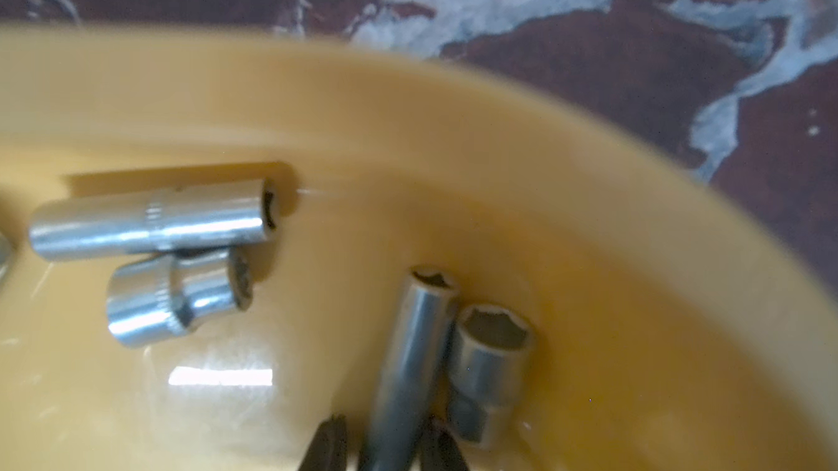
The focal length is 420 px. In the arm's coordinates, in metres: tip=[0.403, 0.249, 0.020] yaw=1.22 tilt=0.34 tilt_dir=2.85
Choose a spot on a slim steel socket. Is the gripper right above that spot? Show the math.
Slim steel socket: at (196, 217)
Going straight down, the gripper lands at: (381, 439)
Gap right in the picture ≈ -0.036 m
Gap up in the picture ≈ 0.049 m
Picture right, in the arm's axes = (cos(yaw), sin(yaw)) = (cos(1.22), sin(1.22)) = (0.344, 0.939)
Picture up, in the arm's axes = (-sin(yaw), cos(yaw)) = (-0.939, 0.344)
Move = gap right × picture right + gap up × picture up = -0.036 × (0.344, 0.939) + 0.049 × (-0.939, 0.344) = (-0.058, -0.017) m
Goal = tip + move = (0.403, 0.249) + (-0.058, -0.017) = (0.345, 0.232) m
Length of the move = √((-0.058)² + (-0.017)²) = 0.060 m
Lined up (within 0.02 m)? 0.060 ≥ 0.02, so no
